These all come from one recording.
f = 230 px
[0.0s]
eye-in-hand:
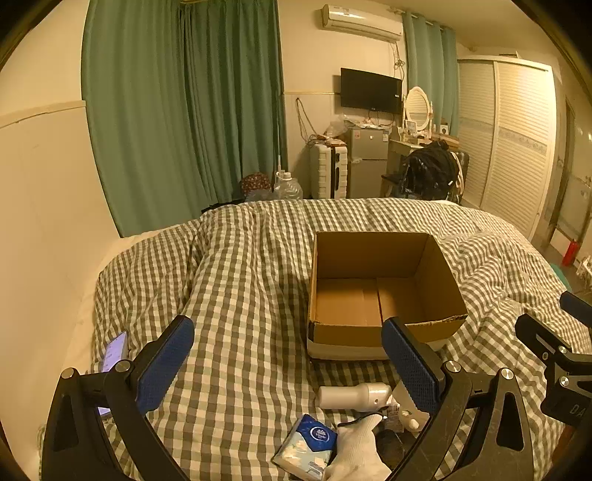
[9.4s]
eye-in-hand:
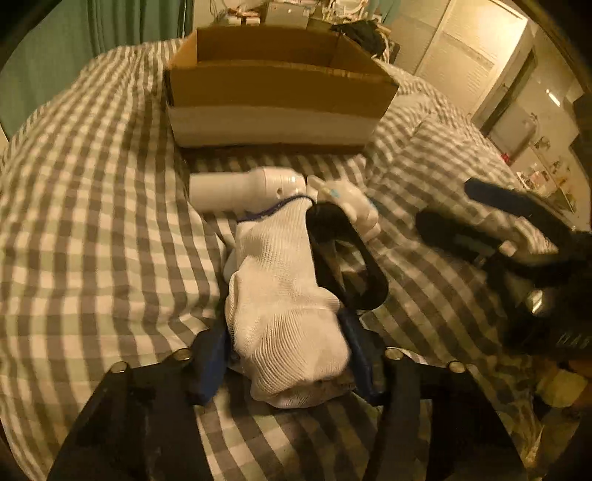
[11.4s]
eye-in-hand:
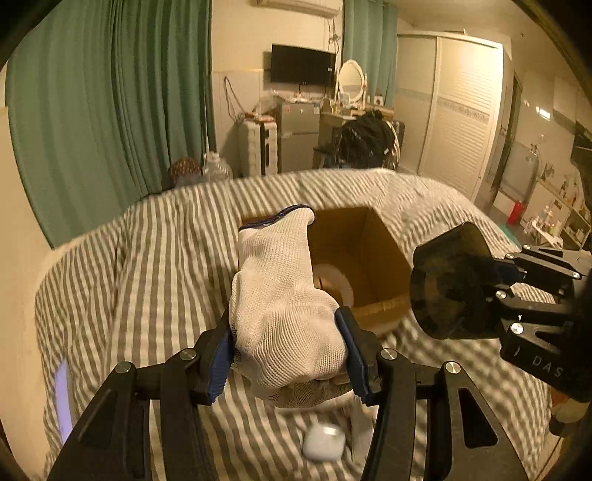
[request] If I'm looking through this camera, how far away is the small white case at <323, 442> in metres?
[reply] 0.192
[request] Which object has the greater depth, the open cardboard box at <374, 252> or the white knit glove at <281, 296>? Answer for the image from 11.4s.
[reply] open cardboard box
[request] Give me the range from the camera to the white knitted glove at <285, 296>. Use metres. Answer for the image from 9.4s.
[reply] 0.103
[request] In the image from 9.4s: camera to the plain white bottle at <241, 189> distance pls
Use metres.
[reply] 0.176
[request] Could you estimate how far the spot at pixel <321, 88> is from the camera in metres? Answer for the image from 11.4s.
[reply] 1.981
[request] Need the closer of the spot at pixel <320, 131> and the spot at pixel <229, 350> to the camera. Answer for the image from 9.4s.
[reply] spot at pixel <229, 350>
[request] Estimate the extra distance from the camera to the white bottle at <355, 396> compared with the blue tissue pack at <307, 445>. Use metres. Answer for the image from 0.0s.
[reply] 0.068
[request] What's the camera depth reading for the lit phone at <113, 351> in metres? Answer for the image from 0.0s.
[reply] 0.275
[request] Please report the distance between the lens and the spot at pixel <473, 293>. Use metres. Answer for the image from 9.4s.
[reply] 0.116
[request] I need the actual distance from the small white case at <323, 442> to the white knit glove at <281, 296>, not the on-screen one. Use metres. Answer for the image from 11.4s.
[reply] 0.220
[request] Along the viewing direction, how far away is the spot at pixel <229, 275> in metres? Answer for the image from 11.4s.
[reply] 0.363
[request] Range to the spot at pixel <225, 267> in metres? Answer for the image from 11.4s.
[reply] 0.371
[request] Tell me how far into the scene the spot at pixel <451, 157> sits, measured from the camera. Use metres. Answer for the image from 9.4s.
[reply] 0.174
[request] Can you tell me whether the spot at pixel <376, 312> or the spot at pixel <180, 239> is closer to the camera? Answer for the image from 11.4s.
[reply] spot at pixel <376, 312>
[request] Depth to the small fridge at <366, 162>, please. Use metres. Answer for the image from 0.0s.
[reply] 1.908
